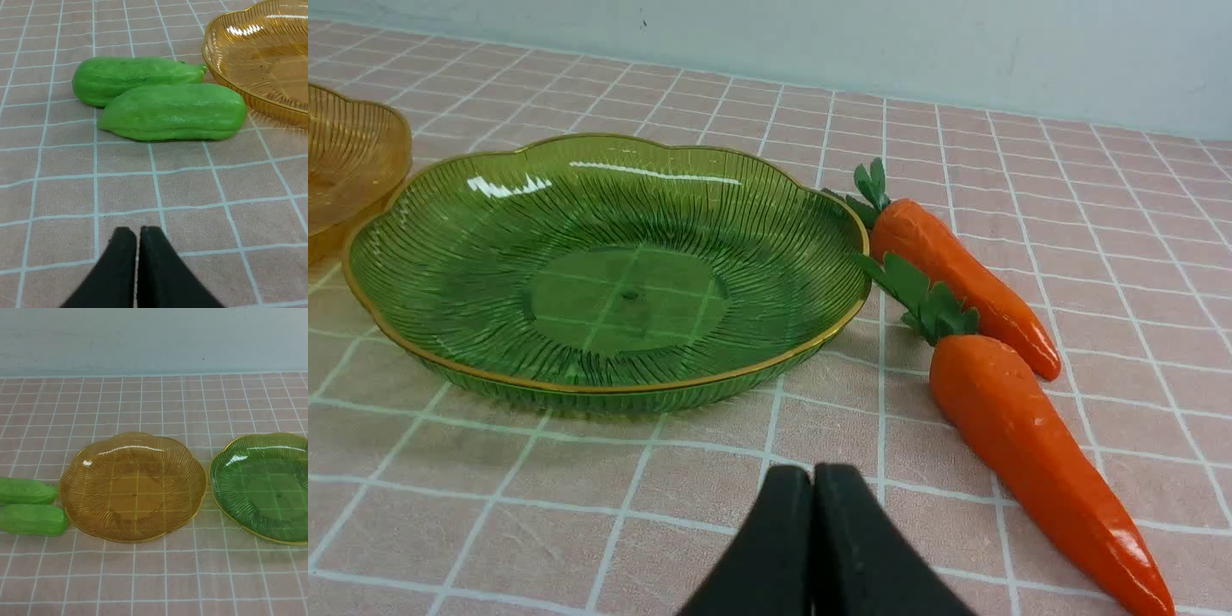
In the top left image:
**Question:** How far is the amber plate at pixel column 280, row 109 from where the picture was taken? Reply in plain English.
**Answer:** The amber plate at pixel column 280, row 109 has a depth from the camera of 32.6 centimeters.

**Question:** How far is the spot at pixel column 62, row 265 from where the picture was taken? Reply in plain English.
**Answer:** The spot at pixel column 62, row 265 has a depth from the camera of 24.8 centimeters.

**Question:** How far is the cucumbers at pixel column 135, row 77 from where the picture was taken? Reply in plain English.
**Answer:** The cucumbers at pixel column 135, row 77 has a depth from the camera of 35.5 centimeters.

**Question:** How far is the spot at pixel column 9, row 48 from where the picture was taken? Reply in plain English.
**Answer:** The spot at pixel column 9, row 48 has a depth from the camera of 47.0 centimeters.

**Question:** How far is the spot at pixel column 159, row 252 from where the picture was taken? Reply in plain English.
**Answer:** The spot at pixel column 159, row 252 has a depth from the camera of 9.7 centimeters.

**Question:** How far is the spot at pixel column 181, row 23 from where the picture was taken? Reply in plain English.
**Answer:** The spot at pixel column 181, row 23 has a depth from the camera of 52.0 centimeters.

